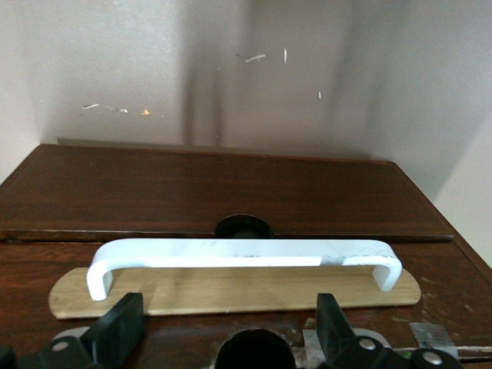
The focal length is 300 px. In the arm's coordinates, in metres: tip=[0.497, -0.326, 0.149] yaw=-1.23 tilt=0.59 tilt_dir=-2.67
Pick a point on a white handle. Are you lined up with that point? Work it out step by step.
White handle: pixel (131, 253)
Going straight down, the gripper lands at: (229, 300)
Gap right in the image ≈ -0.043 m
Gap up in the image ≈ 0.042 m
Image right, in the arm's axes = (cos(yaw), sin(yaw)) = (cos(-1.23), sin(-1.23)) = (0.334, -0.942)
Image up, in the arm's axes = (-sin(yaw), cos(yaw)) = (0.942, 0.334)
Move = gap right × image right + gap up × image up = -0.043 × (0.334, -0.942) + 0.042 × (0.942, 0.334) = (0.025, 0.055) m
Target = tip + move = (0.497, -0.326) + (0.025, 0.055) = (0.522, -0.271) m
Distance to move = √(0.025² + 0.055²) = 0.060 m
Lined up (within 0.02 m)? 0.060 ≥ 0.02, so no
